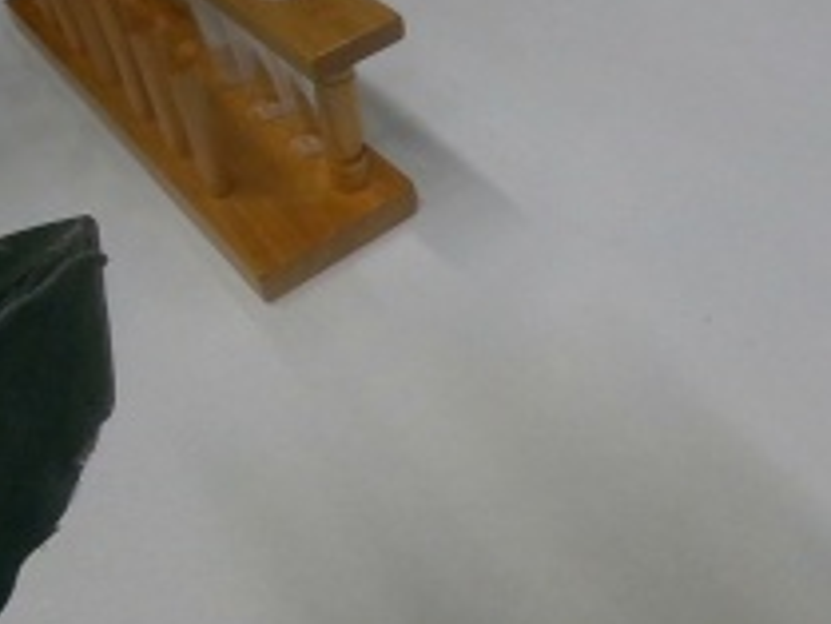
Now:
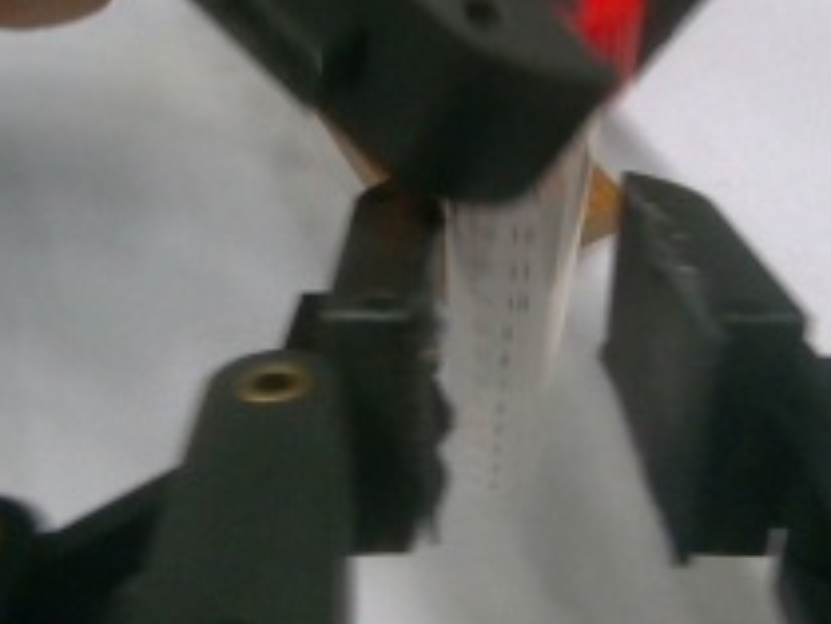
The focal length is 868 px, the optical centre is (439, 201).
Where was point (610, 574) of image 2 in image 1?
[428, 496]
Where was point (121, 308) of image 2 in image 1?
out of view
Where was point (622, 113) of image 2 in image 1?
[406, 111]
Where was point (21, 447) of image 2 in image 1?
out of view
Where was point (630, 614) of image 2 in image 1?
[446, 524]
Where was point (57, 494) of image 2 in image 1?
out of view
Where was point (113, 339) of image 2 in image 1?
out of view
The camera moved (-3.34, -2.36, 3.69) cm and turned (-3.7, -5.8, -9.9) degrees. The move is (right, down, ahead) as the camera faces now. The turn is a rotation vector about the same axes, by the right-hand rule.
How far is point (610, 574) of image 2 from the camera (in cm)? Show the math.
Same point in image 1: (428, 496)
Lens distortion: small
Corrected for the turn = (428, 496) rotated by (3.7, 5.8, 9.9) degrees = (470, 437)
Disparity in x = 470 - 610 = -140 px
Pixels from centre = 470 - 439 = 31 px
Depth = (focal length × move right - pixels from centre × move ahead) / disparity = (868 × (-3.34) - 31 × 3.69) / (-140) = (-2899.12 - 114.39) / (-140) = -3013.51 / (-140) = 21.5 cm
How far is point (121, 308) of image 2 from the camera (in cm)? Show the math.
Same point in image 1: out of view, so can't triangulate
Depth ≈ 26.3 cm
